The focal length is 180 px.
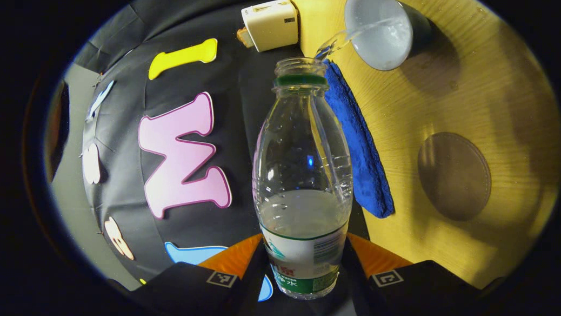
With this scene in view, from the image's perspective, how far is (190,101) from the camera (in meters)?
0.427

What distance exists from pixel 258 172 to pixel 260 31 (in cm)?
48.1

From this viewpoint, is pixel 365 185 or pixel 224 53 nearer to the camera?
pixel 365 185

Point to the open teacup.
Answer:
[383,26]

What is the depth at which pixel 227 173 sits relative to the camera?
40.4cm

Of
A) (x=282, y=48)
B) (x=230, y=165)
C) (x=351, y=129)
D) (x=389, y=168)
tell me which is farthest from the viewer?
(x=282, y=48)

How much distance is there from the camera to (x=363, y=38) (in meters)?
0.081

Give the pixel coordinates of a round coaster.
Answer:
[453,176]

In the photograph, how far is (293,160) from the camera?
0.269 feet

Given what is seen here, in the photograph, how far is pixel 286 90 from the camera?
84 mm

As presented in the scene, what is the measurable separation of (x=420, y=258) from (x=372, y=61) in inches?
10.83

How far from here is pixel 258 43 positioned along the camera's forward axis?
1.342 feet

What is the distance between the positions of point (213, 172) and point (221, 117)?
0.535ft

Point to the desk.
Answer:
[494, 92]

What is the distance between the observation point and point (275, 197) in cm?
8.8

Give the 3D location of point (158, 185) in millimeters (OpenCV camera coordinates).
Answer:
(-349, 90, 396)

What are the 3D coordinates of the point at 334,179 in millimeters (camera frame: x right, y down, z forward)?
(27, 13, 85)

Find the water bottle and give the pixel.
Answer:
[302,173]

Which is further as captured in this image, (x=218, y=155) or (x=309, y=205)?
(x=218, y=155)

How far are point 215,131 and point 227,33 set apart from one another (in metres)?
0.439

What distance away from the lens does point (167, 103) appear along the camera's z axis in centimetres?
42.5
